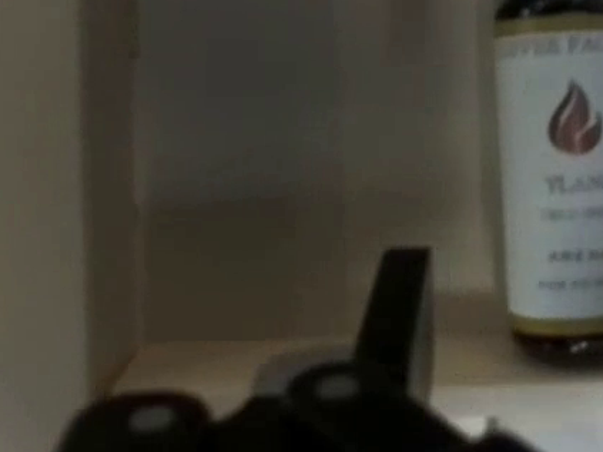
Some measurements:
Give me the depth of the spot at pixel (186, 270). Answer in inches. A rough figure will do. Use a full sentence.
Judging by eye, the spot at pixel (186, 270) is 8 in from the camera.

Is the spot at pixel (519, 206) less than 3 in out from the lens?
nope

The spot at pixel (304, 261) — depth (inches)? A rough figure will do. Use a full sentence.
The depth of the spot at pixel (304, 261) is 8 in.

How far off is the spot at pixel (452, 308) from whoever took this picture (inches)? A rough figure will do. Use a full sentence.
From where the picture was taken, the spot at pixel (452, 308) is about 8 in away.

What's the camera depth reading for the spot at pixel (575, 204) (inches)? A rough figure will do. Use a full sentence.
The spot at pixel (575, 204) is at a depth of 7 in.

What's the camera depth reading for the spot at pixel (519, 345) (inches)? A rough figure will do. Use a full sentence.
The spot at pixel (519, 345) sits 8 in from the camera.

What distance separates the spot at pixel (327, 23) from the camera (inches)? A rough figure will do. Use a full sentence.
The spot at pixel (327, 23) appears at a camera distance of 8 in.

